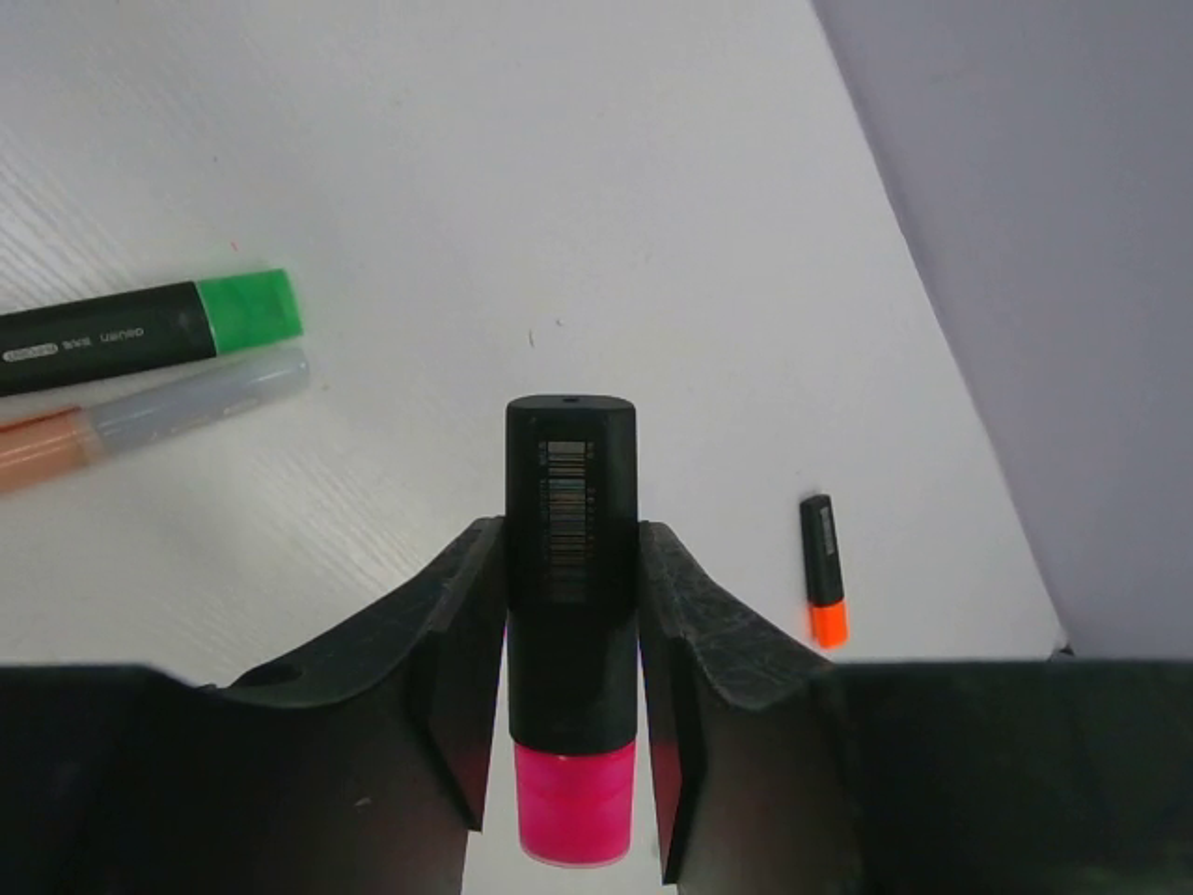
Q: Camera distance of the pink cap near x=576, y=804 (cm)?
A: It's roughly 15.5 cm from the lens.
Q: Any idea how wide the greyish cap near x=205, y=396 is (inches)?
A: I'd estimate 0.7 in.
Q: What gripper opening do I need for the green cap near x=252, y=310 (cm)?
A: Somewhere near 3.1 cm.
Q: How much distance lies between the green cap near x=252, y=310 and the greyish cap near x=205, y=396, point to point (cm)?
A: About 3.6 cm apart.
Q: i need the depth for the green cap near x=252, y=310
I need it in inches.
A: 10.3 in from the camera.
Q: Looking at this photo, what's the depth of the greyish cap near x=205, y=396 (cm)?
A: Roughly 25.0 cm from the viewpoint.
